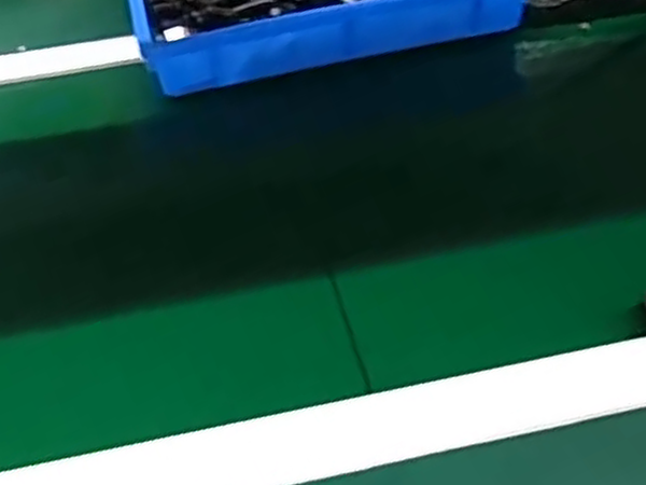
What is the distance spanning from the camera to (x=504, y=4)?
71.4cm

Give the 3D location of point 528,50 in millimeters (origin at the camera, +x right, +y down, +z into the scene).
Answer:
(227, -214, 873)

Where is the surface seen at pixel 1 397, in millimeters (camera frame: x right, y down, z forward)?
(-191, 90, 473)

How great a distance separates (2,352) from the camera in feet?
1.570

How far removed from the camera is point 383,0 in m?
0.677

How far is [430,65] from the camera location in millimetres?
872

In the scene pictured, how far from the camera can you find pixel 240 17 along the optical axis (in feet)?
2.232

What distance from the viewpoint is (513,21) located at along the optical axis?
2.431ft

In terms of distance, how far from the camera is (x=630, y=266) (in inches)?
23.80

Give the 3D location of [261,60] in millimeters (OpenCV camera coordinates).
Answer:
(-55, -160, 677)

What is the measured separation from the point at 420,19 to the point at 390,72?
17.2 centimetres

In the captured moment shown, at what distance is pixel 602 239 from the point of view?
611 millimetres

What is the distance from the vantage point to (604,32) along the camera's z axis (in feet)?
2.676
